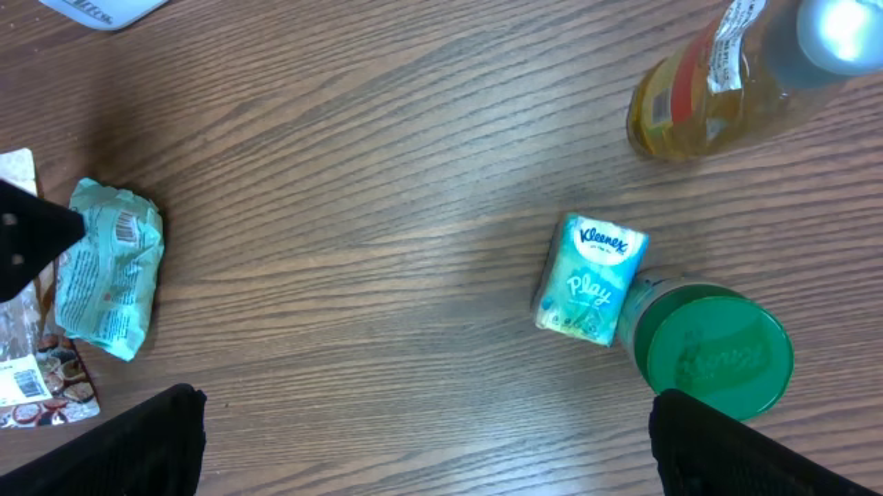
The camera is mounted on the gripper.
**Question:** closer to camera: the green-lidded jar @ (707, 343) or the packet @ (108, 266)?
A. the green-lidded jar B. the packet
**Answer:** A.

